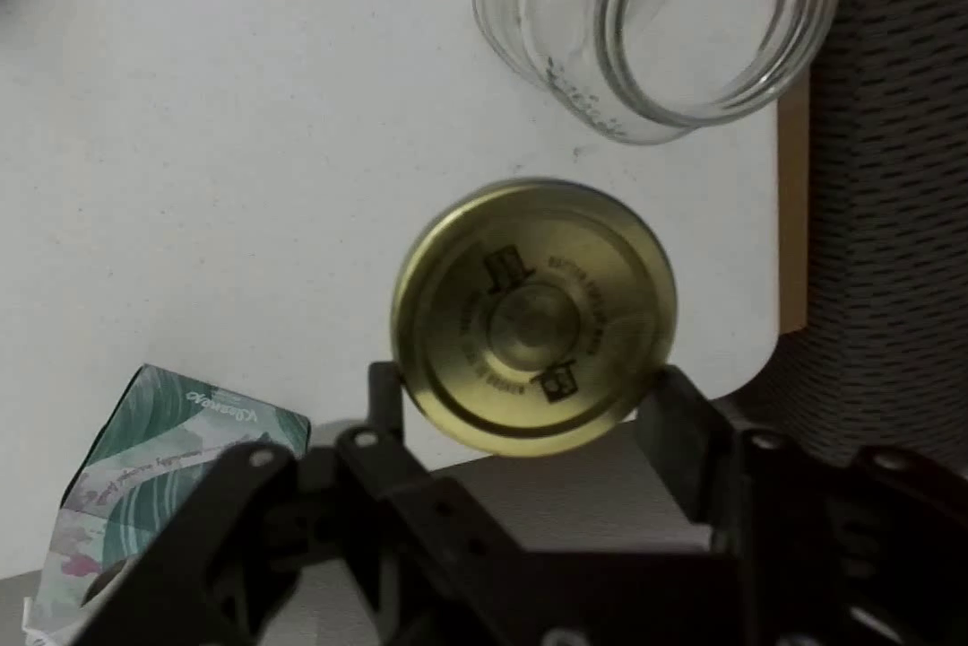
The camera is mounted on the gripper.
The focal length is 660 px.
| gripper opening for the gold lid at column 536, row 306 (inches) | 2.6 |
